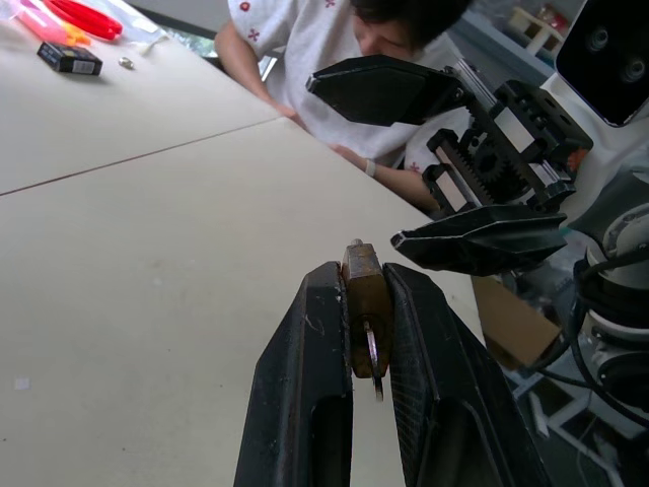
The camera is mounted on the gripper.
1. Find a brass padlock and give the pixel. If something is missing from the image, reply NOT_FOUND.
(364, 303)
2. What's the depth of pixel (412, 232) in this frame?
12.1 cm
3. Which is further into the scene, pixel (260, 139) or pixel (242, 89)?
Pixel (242, 89)
